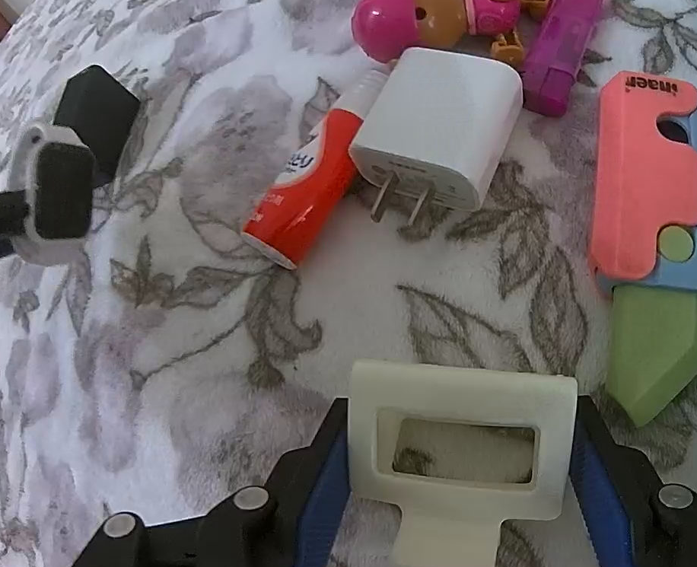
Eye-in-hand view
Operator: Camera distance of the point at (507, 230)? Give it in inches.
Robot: About 5.3 in
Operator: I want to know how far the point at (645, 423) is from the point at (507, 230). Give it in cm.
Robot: About 6.9 cm
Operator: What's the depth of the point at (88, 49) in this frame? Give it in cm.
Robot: About 30.7 cm
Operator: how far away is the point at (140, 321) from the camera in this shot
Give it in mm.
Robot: About 179 mm
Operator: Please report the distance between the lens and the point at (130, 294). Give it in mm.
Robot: About 186 mm
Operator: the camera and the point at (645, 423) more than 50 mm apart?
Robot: Yes
